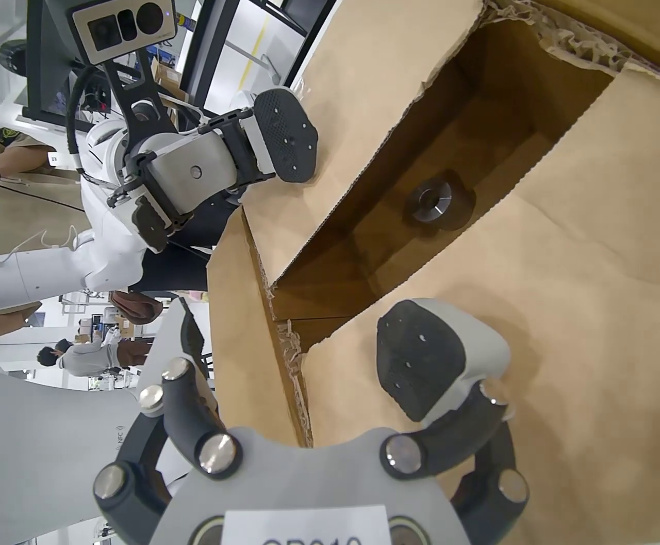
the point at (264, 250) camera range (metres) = 0.236
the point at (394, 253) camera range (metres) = 0.294
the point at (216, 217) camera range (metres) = 0.787
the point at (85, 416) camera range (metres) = 0.380
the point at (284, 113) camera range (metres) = 0.156
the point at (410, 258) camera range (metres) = 0.280
